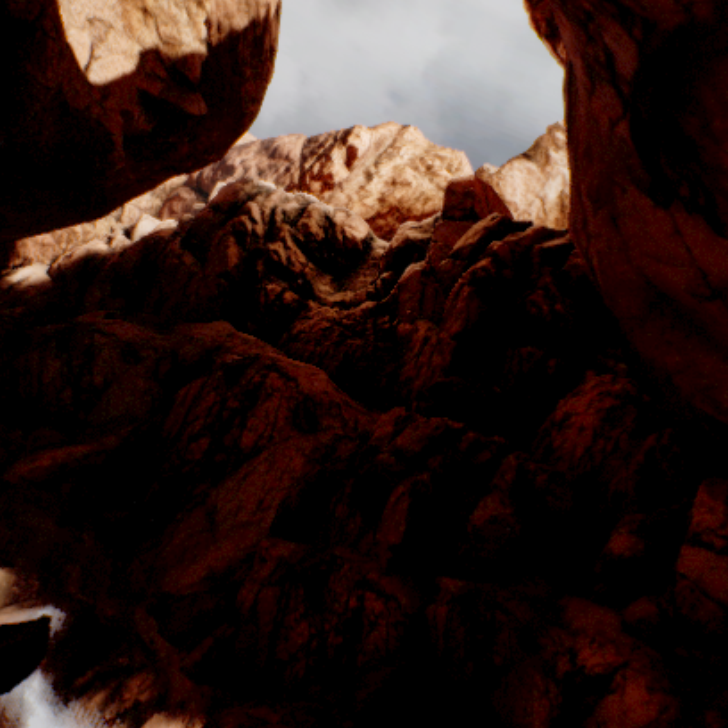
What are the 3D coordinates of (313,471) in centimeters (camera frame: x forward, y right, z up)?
(1761, -156, -314)

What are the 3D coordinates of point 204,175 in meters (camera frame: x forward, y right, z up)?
(41.98, -12.19, 14.48)

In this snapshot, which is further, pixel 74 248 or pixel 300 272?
pixel 74 248

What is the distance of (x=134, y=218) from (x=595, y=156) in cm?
3975

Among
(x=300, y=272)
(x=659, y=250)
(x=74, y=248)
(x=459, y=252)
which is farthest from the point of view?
(x=74, y=248)

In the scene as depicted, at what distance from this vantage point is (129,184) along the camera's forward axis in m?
19.7

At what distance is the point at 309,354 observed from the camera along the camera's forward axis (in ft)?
91.4

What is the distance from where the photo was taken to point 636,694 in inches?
392

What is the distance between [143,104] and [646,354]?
1683cm

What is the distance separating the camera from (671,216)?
792cm

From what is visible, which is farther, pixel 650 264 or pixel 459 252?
pixel 459 252

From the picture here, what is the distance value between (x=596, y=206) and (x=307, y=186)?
31551mm

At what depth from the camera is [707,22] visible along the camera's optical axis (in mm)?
4803

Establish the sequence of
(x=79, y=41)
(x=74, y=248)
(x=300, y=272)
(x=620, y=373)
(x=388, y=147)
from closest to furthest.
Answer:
(x=79, y=41)
(x=620, y=373)
(x=300, y=272)
(x=74, y=248)
(x=388, y=147)

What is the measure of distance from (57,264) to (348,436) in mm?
25650

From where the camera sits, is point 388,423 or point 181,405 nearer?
point 388,423

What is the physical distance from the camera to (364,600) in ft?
43.9

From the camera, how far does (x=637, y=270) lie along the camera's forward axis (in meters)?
9.77

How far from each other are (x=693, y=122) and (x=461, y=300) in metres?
18.4

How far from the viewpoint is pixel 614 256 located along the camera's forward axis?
33.2 feet

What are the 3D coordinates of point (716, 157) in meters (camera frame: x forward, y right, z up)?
(6.23, 3.93, 2.33)

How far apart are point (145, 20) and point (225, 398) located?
13174 millimetres

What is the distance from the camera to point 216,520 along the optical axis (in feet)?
63.8
